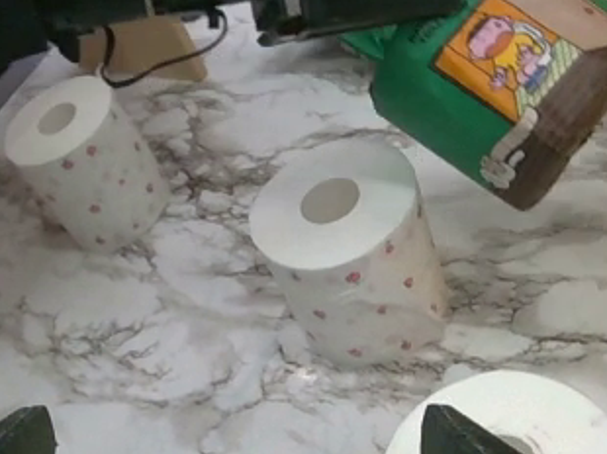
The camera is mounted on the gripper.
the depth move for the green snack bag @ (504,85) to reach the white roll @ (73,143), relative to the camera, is farther
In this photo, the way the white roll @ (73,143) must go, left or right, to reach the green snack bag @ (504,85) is right.
